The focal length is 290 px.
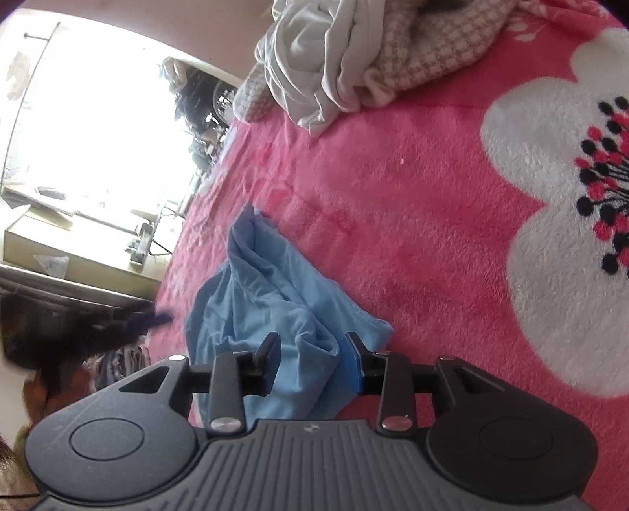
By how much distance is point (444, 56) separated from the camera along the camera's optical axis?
0.558 feet

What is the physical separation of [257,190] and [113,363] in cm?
63.2

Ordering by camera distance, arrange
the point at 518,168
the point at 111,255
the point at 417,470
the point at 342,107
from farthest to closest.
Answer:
the point at 111,255 > the point at 342,107 > the point at 518,168 > the point at 417,470

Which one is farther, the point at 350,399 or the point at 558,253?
the point at 350,399

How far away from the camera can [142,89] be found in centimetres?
214.4

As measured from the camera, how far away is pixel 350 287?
0.216 m

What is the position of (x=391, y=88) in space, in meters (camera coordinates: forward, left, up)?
(0.208, -0.065, 0.155)

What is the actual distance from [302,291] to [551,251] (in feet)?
0.590

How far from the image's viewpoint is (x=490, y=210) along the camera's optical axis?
144 millimetres

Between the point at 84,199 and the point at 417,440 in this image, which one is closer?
the point at 417,440

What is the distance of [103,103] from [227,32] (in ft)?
6.374

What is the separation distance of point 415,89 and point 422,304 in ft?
0.621

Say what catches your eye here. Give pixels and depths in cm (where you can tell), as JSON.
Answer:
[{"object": "blanket", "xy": [413, 197], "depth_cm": 19.2}, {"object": "desk", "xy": [59, 244]}]

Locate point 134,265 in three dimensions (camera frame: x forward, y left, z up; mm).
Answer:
(1940, 1373, 47)

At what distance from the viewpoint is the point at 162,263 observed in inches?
86.29

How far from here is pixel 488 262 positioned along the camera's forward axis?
0.139 m

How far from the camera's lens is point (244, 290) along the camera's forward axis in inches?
11.19

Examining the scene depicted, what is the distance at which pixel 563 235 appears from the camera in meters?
0.106
